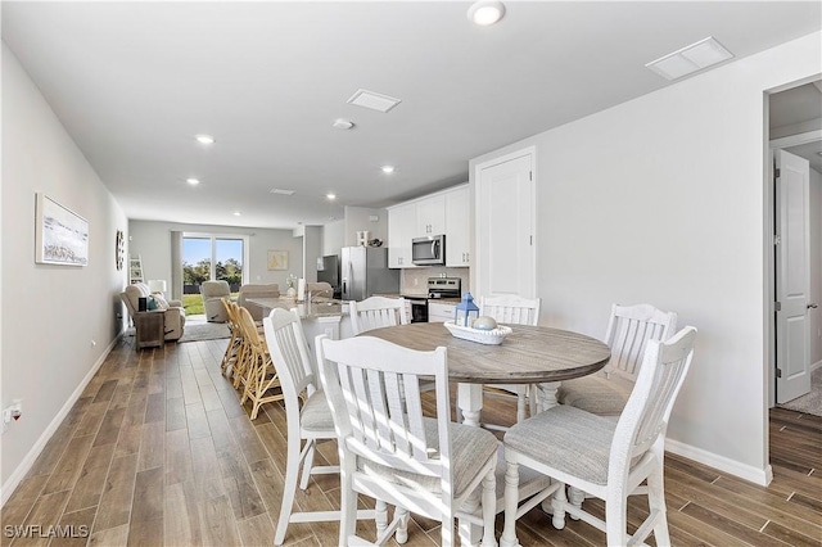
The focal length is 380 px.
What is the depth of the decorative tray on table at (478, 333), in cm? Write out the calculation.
Opposite edges: (445, 328), (511, 331)
Physical span ≈ 33.0 cm
Span in pixels = √((511 − 445)² + (331 − 328)²) = 66 px
Depth = focal length × physical span ÷ span in pixels = 380 × 33.0 ÷ 66 = 190.0 cm
